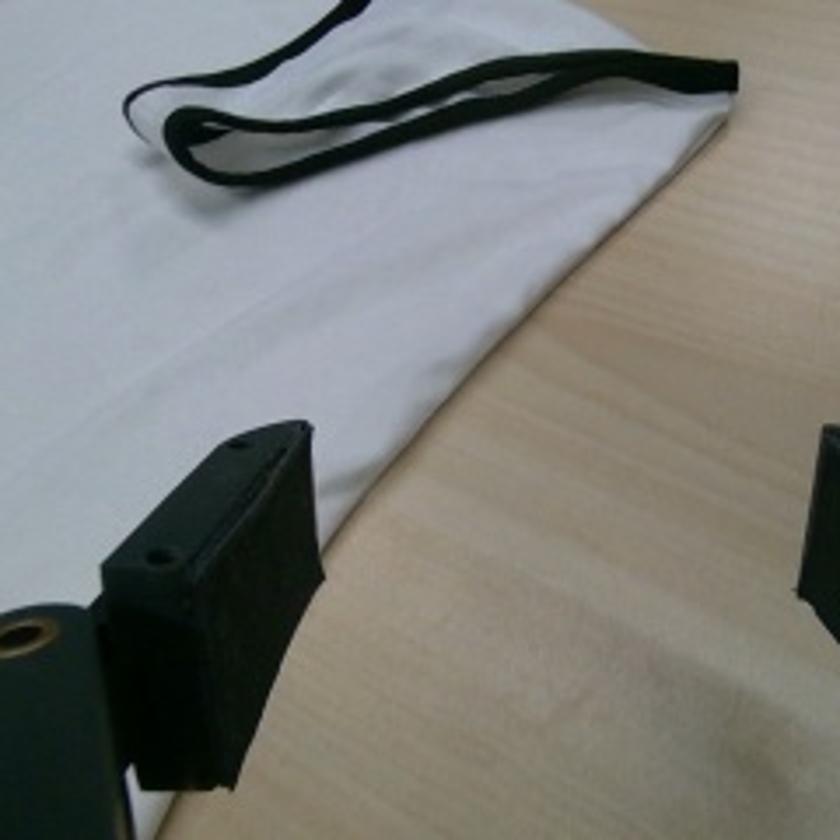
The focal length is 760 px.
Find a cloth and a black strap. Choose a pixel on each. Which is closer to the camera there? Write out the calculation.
Cloth: pixel (40, 309), depth ≈ 21.2 cm
Black strap: pixel (547, 75), depth ≈ 24.3 cm
Depths: 21.2 < 24.3
Closer: cloth
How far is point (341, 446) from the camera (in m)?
0.172
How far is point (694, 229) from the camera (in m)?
0.204
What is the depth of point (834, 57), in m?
0.244
